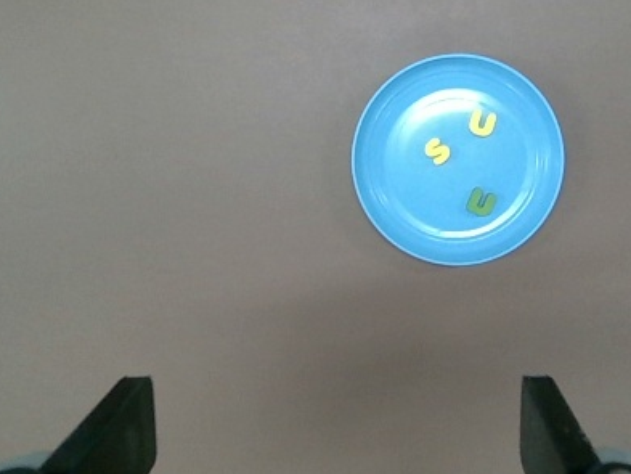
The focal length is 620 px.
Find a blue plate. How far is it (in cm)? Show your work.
Location: (458, 143)
Edge pixels: (352, 159), (564, 159)
Size in pixels = 564 - 352 = 212 px
Actual size: about 19.7 cm
Distance from the camera = focal length * actual size / size in pixels = 620 * 19.7 / 212 = 57.6 cm
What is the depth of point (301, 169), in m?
0.612
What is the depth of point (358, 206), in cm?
61.1
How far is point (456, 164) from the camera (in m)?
0.598
